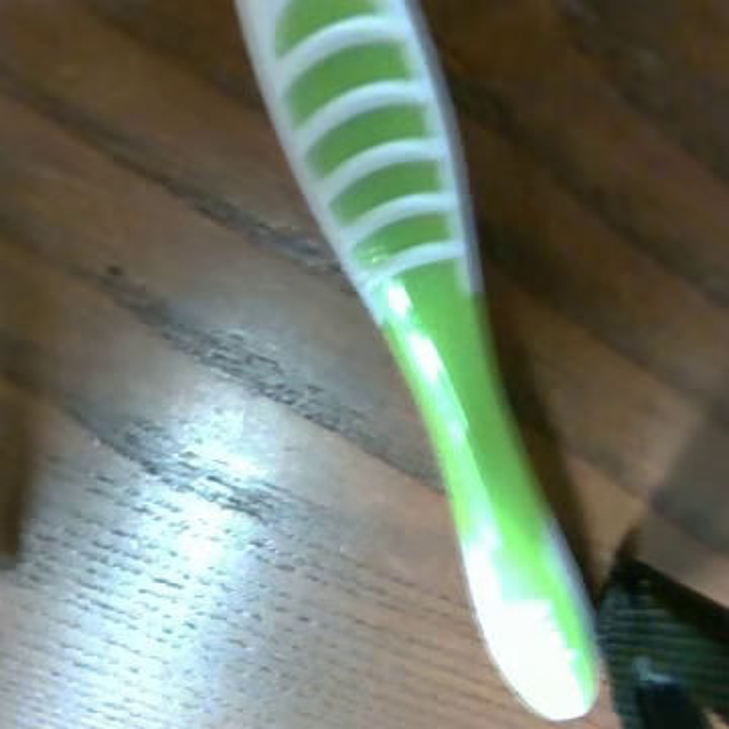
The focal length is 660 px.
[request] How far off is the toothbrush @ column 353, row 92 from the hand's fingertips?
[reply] 0.069 m
